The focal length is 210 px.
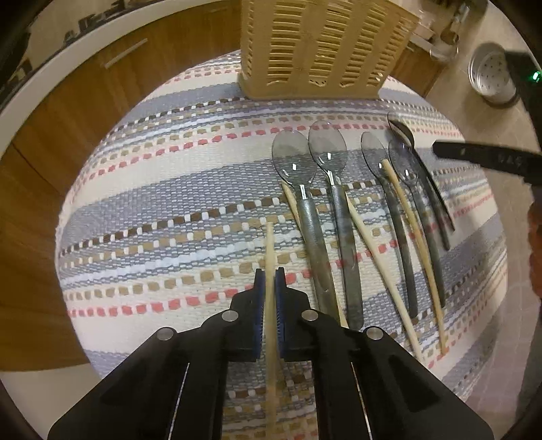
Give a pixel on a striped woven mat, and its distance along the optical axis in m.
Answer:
(169, 169), 0.155 m

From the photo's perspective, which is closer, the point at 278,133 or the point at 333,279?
the point at 333,279

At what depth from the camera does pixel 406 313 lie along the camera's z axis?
0.426 feet

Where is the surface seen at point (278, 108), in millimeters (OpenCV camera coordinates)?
(8, -121, 192)

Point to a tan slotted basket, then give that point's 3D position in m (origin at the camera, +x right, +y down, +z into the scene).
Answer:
(322, 51), at (0.049, -0.168, 0.144)

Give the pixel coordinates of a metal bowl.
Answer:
(491,78)

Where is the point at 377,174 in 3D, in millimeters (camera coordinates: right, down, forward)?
(100, -48, 174)

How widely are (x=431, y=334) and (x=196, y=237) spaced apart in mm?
215

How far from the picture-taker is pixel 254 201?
0.15 m

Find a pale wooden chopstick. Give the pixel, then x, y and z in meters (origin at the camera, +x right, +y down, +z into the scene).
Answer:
(269,244), at (-0.001, 0.013, 0.141)

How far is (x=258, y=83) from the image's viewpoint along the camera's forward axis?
0.17m

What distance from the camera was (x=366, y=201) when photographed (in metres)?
0.16

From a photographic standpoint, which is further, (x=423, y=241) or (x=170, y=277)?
(x=423, y=241)

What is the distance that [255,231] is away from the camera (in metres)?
0.14

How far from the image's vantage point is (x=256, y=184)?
0.516 ft

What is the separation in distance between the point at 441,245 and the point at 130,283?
277mm

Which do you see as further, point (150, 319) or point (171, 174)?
point (171, 174)

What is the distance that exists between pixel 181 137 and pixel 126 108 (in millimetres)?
373

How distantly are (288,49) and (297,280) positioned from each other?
197 mm

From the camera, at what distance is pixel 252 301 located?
0.08 m

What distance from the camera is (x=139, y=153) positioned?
158mm
